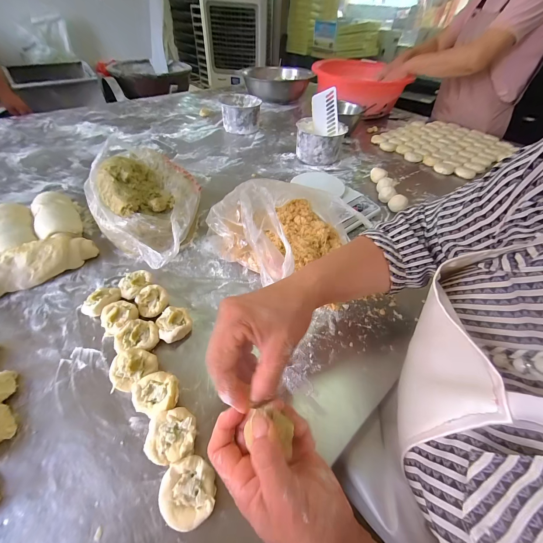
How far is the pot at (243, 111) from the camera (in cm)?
88.6
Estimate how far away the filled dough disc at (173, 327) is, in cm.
36.2
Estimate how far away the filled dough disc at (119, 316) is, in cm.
36.2
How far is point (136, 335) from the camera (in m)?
0.332
